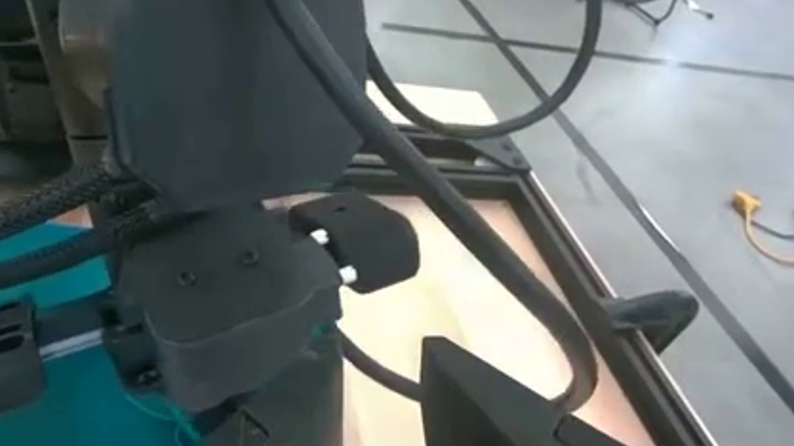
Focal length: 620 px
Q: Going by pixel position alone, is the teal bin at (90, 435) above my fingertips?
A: No.
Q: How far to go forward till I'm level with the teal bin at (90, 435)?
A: Estimated 14.9 centimetres.
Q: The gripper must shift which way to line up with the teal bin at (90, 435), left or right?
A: Hmm, left.
